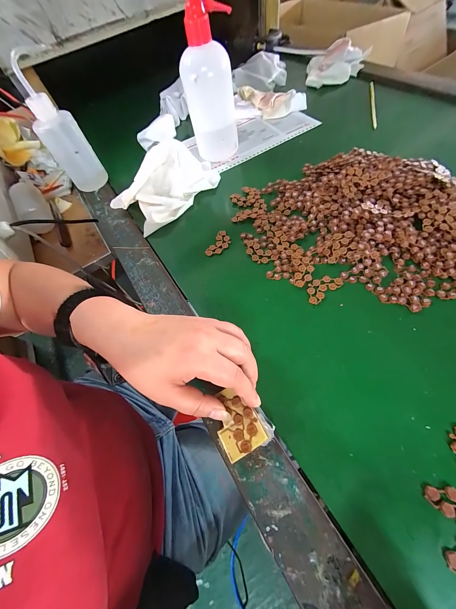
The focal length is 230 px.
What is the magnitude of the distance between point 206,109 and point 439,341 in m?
0.449

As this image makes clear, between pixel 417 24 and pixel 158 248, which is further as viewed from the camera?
pixel 417 24

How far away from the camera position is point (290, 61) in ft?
2.018

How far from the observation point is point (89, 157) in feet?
1.289

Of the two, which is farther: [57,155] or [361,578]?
[57,155]

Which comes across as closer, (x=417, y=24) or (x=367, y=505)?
(x=367, y=505)

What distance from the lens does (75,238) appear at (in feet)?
1.670

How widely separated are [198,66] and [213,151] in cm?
11.9

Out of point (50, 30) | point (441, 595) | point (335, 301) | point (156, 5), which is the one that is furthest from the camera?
point (156, 5)

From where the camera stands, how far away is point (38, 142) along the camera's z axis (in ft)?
2.104

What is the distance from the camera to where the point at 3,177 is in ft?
1.962

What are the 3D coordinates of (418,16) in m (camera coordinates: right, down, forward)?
(0.978, -1.475, 1.169)

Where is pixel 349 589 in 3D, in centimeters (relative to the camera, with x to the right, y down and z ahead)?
(8.2, 19.2, 15.4)

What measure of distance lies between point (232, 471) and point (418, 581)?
0.460 feet

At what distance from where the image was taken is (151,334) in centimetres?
18.5

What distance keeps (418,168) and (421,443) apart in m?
0.349

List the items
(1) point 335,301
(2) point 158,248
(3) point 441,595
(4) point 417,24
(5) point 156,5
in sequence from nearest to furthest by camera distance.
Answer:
(3) point 441,595 → (1) point 335,301 → (2) point 158,248 → (5) point 156,5 → (4) point 417,24

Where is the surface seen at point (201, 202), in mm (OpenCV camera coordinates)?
(-47, -176, 397)

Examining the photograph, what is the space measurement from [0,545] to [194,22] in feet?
1.783

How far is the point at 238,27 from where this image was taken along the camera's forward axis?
0.685 meters

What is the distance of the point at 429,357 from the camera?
0.730 ft

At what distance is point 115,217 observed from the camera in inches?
15.27

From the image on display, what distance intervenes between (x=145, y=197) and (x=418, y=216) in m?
0.387
